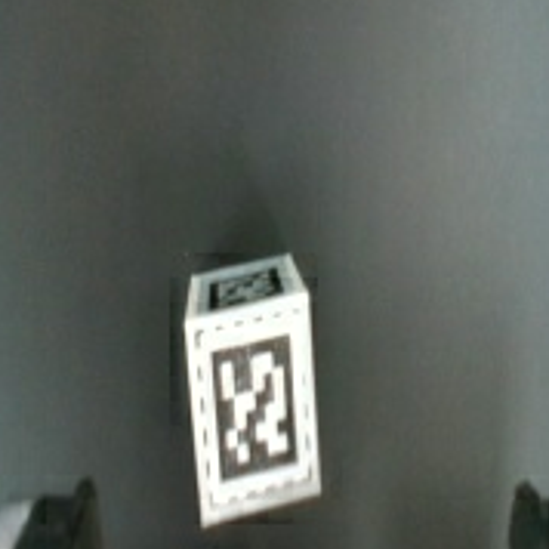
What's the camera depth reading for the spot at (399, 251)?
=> About 15.2 cm.
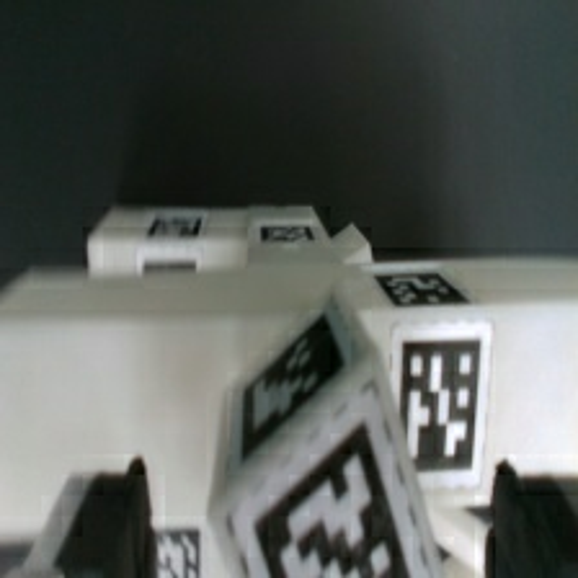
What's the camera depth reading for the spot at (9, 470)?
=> About 9.3 cm.
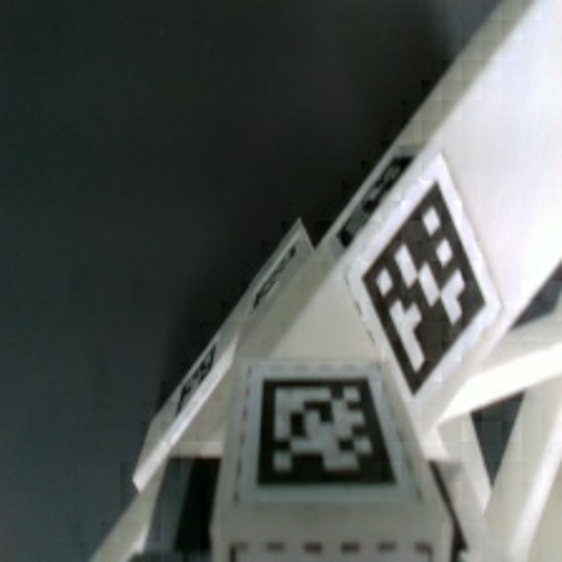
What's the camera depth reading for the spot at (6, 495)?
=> About 19.6 cm.
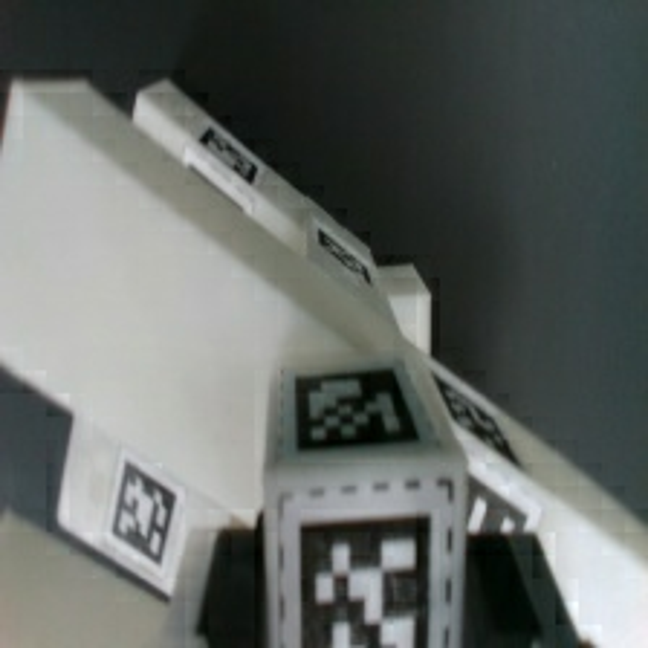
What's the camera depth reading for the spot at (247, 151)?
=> About 18.5 cm.
